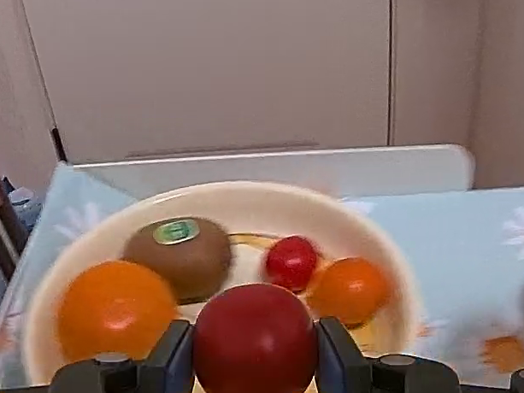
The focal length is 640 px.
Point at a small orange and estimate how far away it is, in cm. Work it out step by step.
Position in the image: (120, 306)
Endpoints: (58, 312), (177, 307)
Span in the image = √((177 - 58)² + (312 - 307)²) = 119 px
Physical span ≈ 5.8 cm
Distance = focal length · physical span / span in the image = 640 · 5.8 / 119 = 31.2 cm
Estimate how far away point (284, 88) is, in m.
1.35
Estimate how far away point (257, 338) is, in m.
0.13
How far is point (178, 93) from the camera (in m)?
1.36
